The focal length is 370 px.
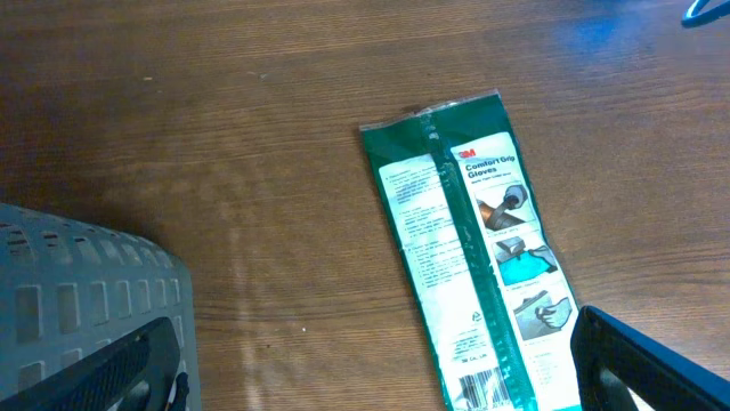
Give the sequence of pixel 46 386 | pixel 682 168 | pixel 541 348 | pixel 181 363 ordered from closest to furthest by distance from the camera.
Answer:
pixel 46 386
pixel 181 363
pixel 541 348
pixel 682 168

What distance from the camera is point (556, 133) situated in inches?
14.00

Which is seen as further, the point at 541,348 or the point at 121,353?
the point at 541,348

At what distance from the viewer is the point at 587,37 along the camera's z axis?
36.7 cm

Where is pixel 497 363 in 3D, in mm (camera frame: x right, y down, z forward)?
(113, 135, 317)

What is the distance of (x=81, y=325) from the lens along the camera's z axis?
199mm

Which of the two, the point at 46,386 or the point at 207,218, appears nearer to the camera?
the point at 46,386

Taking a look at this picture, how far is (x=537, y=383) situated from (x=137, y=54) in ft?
1.690

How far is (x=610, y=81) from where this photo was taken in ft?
1.177

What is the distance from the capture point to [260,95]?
1.259 feet

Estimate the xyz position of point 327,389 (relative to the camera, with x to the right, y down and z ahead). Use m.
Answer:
(-0.035, 0.168, 0.338)

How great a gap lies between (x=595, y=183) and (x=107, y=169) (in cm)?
48.9

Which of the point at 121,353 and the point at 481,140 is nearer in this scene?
the point at 121,353

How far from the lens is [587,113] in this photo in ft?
1.168

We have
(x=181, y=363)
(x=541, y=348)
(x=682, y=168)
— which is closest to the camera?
(x=181, y=363)

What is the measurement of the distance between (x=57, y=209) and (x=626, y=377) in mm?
486

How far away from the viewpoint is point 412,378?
1.095 feet

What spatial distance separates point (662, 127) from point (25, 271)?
48.8 centimetres

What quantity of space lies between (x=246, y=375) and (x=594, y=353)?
333 millimetres

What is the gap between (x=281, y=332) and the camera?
348 millimetres

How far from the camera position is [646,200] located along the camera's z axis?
340mm

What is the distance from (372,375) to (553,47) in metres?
0.363

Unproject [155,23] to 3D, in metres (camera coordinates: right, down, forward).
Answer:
(-0.233, -0.202, 0.405)
